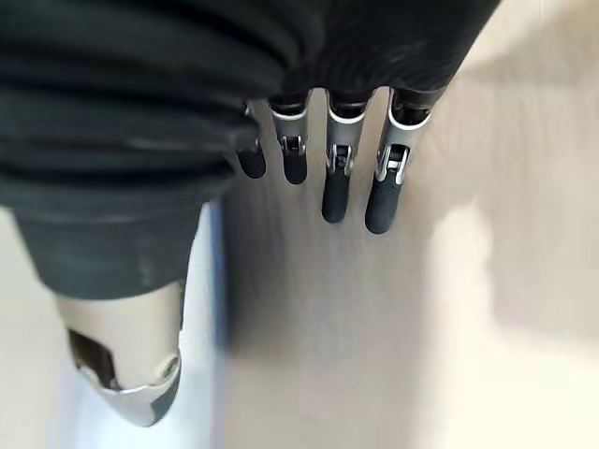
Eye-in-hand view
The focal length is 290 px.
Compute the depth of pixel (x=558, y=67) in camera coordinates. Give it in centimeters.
12.1 centimetres.
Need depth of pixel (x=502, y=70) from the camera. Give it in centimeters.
13.2 centimetres.
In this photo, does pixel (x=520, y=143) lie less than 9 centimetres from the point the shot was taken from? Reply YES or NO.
NO.
